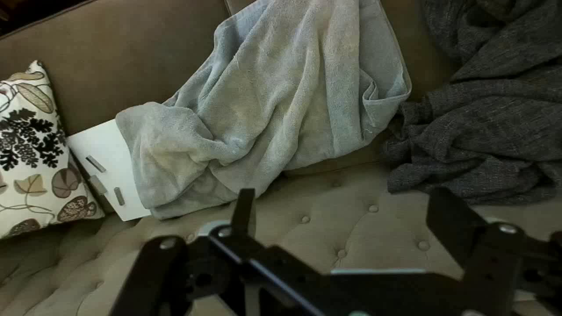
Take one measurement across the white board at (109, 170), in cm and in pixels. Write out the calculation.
Physical size ≈ 29.8 cm
Edge pixels: (89, 128), (133, 219)
Apparent size = √((133 − 89)² + (219 − 128)²) = 101 px
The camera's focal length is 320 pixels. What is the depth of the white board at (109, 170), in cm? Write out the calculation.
Distance = focal length × physical size / apparent size = 320 × 29.8 / 101 = 94.4 cm
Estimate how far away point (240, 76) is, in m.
0.747
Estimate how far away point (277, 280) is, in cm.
8.5
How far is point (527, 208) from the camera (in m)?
0.604
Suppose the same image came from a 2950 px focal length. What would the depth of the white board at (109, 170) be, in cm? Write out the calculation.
Distance = focal length × physical size / apparent size = 2950 × 29.8 / 101 = 870.4 cm
